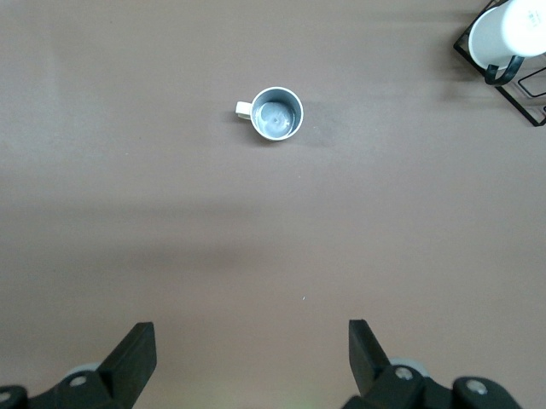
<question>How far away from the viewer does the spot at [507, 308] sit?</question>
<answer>About 66.3 cm.</answer>
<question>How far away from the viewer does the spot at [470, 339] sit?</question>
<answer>About 67.2 cm.</answer>
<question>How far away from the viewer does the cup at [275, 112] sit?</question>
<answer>About 59.7 cm.</answer>
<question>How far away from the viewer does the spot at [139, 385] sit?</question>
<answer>About 13.3 cm.</answer>
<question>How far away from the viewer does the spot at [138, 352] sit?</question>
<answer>About 13.2 cm.</answer>
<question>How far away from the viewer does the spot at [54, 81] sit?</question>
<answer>About 59.6 cm.</answer>
